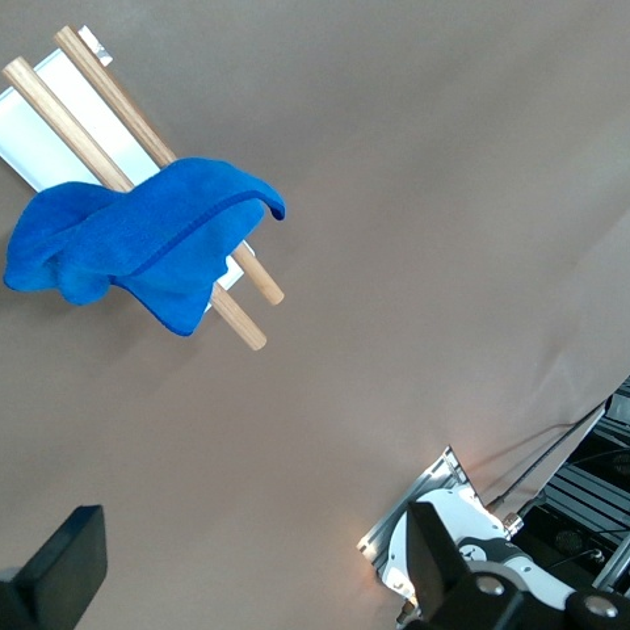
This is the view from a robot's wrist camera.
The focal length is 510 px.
- How far am I from the towel at <135, 239>, measured at the fingertips?
[1] 0.130 m
[2] 0.195 m
[3] 0.087 m
- [2]
- What move in the plane normal to the approach direction makes the tool tip face the rods at <95, 85> head-on?
[1] right by 0.113 m, up by 0.196 m
[2] left by 0.113 m, up by 0.196 m
[3] left by 0.113 m, down by 0.196 m
[4] right by 0.113 m, down by 0.196 m
- [2]
